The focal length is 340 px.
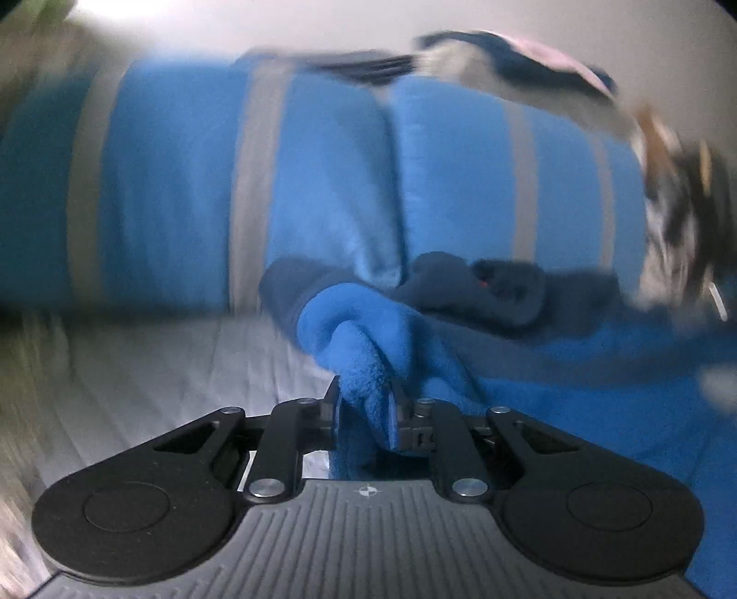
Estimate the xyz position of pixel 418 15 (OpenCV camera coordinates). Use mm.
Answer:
(110, -664, 566)

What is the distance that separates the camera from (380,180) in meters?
0.397

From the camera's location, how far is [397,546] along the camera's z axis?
0.047 meters

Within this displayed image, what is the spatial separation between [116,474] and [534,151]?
53.8cm

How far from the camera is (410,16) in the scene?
56.8cm

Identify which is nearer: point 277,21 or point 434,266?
point 434,266

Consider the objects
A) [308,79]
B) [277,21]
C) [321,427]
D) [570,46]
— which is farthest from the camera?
[277,21]

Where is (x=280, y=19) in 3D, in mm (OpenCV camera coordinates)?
(-203, -656, 557)

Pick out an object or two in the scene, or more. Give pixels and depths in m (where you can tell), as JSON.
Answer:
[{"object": "blue fleece garment", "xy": [364, 340]}, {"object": "grey bed sheet", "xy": [161, 369], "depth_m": 0.296}]

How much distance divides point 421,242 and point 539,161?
0.221 metres

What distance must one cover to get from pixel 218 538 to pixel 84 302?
41.6cm

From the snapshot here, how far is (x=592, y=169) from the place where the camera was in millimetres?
438

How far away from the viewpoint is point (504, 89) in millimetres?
499

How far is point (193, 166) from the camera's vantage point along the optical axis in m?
0.312

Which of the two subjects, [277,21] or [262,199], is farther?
[277,21]

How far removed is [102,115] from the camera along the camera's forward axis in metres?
0.253

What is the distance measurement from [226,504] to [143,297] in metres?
0.375

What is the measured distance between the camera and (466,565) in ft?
0.136
